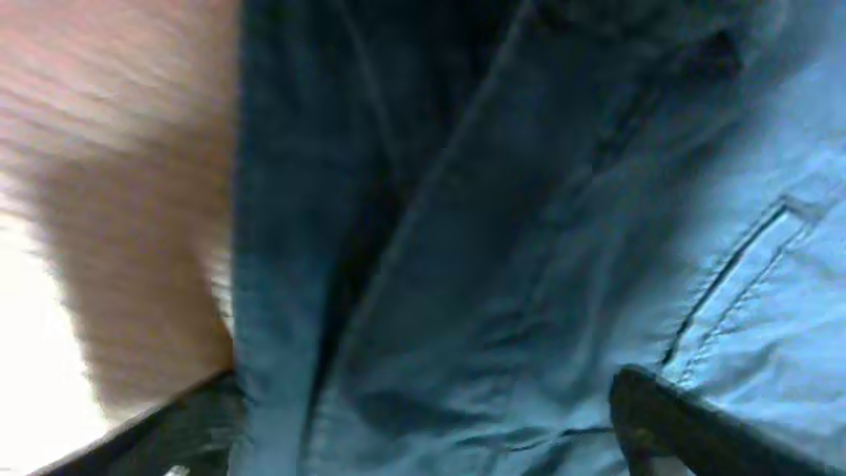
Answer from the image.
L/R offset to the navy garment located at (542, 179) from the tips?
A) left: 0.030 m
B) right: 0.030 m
B) right: 0.030 m
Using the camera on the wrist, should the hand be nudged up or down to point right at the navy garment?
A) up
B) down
A) up
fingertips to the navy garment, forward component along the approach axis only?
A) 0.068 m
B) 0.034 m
B) 0.034 m
